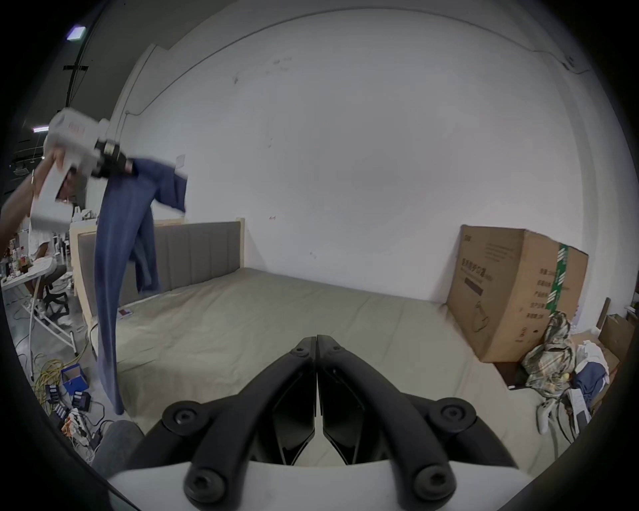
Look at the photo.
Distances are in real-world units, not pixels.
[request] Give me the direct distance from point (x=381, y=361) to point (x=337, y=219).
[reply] Approx. 0.854 m
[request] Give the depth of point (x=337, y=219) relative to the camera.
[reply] Approx. 1.158 m
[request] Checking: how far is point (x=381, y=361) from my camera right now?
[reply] Approx. 0.525 m
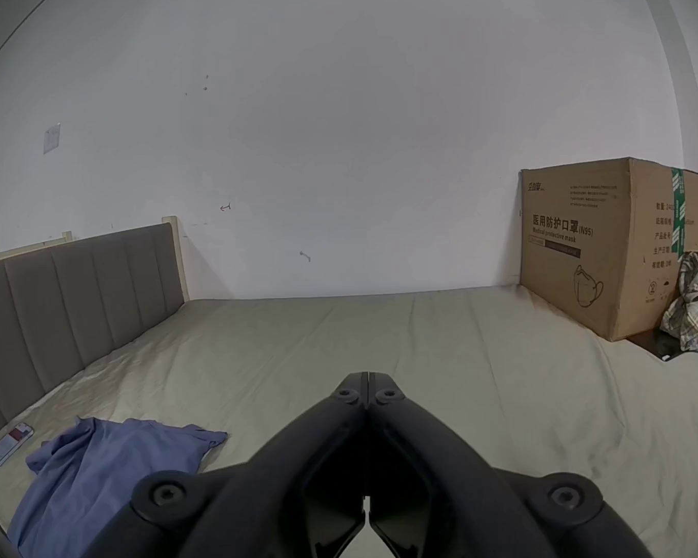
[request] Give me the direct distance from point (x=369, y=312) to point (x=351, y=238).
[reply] Approx. 0.317 m
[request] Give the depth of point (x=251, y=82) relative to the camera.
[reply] Approx. 0.978 m
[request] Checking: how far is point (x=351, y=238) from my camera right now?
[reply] Approx. 1.134 m
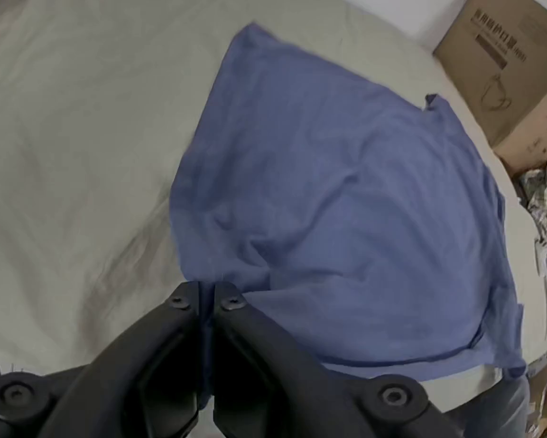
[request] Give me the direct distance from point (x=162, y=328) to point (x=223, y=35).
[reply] Approx. 0.423 m
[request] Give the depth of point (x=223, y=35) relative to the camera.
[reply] Approx. 0.350 m
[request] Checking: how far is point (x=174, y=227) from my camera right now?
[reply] Approx. 0.208 m
